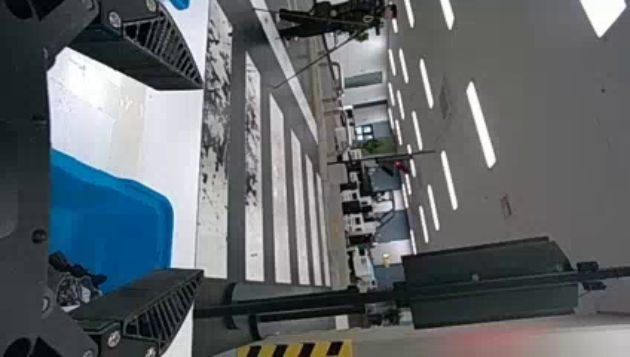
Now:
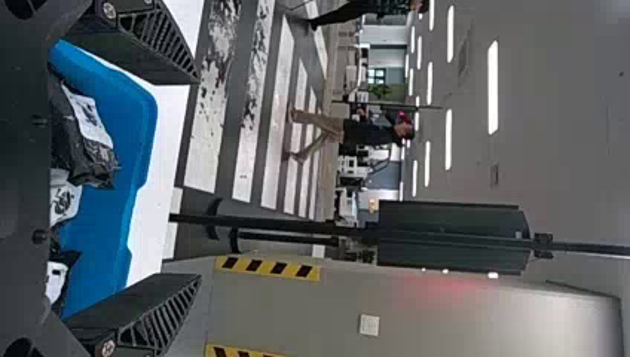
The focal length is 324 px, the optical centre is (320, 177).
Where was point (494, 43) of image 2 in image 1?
[470, 84]
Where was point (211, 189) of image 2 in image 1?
[224, 275]
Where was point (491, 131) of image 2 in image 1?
[490, 164]
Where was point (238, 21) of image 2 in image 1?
[229, 106]
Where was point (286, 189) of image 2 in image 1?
[298, 260]
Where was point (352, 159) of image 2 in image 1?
[358, 216]
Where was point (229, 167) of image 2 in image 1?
[239, 248]
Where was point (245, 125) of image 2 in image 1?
[249, 202]
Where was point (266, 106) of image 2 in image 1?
[266, 179]
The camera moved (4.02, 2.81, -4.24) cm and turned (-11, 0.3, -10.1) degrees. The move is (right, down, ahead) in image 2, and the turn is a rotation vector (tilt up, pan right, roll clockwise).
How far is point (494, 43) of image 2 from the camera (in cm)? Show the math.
In image 1: (470, 84)
Lens distortion: small
Corrected for the turn = (470, 84) rotated by (11, -0.3, 10.1) degrees = (499, 43)
Shift in x = 499 - 494 = 5 px, too small to triangulate
Estimated depth ~ 451.0 cm
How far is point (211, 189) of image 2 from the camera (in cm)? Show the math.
In image 1: (224, 275)
Lens distortion: small
Corrected for the turn = (224, 275) rotated by (11, -0.3, 10.1) degrees = (216, 193)
Shift in x = 216 - 211 = 5 px, too small to triangulate
Estimated depth ~ 232.0 cm
